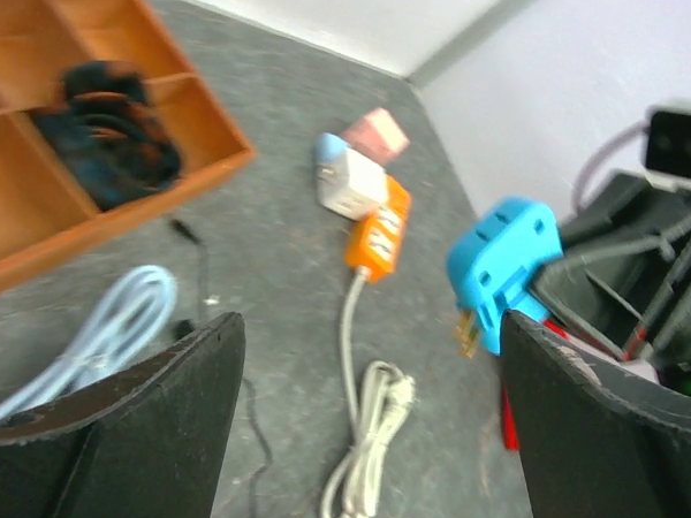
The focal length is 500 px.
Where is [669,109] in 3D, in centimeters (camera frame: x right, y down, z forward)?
(19.2, -8.8, 28.0)

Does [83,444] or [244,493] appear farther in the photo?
[244,493]

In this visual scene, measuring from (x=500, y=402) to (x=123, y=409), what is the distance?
0.67m

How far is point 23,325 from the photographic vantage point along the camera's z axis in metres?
0.32

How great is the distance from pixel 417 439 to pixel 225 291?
257 mm

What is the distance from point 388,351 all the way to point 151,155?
31.5cm

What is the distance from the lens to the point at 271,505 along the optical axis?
0.38 m

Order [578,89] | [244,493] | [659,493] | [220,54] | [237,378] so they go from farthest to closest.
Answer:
[578,89] → [220,54] → [244,493] → [237,378] → [659,493]

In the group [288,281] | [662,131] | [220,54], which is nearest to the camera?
[662,131]

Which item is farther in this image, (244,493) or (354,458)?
(354,458)

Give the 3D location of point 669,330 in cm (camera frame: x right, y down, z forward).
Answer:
(17.3, 3.8, 25.3)

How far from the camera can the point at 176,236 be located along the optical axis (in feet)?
1.39

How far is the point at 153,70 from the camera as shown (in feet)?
1.52

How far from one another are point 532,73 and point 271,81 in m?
0.49

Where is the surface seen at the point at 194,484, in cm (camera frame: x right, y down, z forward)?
(-3.3, 4.9, 10.9)

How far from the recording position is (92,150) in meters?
0.33

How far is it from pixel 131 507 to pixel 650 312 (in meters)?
0.25

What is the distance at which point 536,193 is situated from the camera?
0.86 meters

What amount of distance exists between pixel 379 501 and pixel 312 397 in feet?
0.37

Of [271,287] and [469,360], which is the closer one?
[271,287]

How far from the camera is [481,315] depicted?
0.697 ft

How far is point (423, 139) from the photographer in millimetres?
874

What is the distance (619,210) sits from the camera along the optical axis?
271 millimetres
